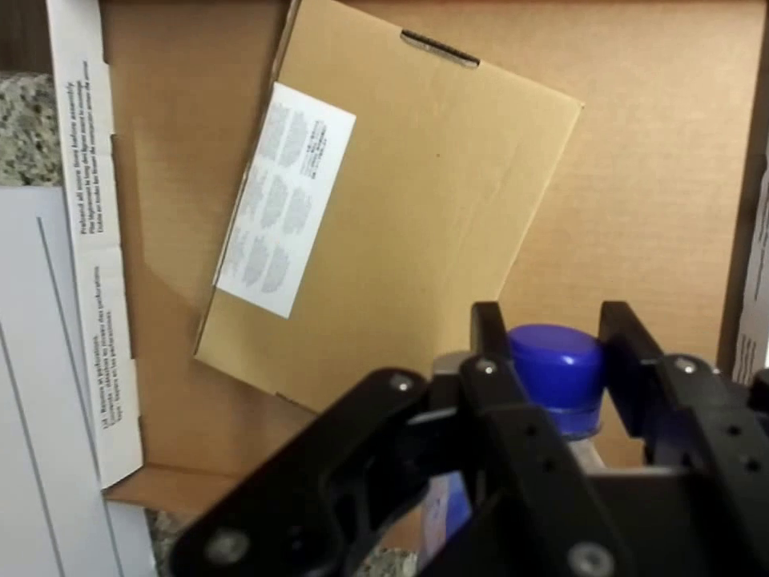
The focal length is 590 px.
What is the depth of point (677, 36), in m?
0.308
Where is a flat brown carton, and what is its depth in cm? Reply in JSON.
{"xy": [414, 183], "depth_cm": 32.3}
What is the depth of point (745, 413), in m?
0.104
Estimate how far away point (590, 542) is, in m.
0.072
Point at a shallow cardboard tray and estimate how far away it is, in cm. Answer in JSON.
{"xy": [654, 183], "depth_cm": 32.6}
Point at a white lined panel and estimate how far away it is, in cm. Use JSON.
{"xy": [6, 385], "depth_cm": 33.7}
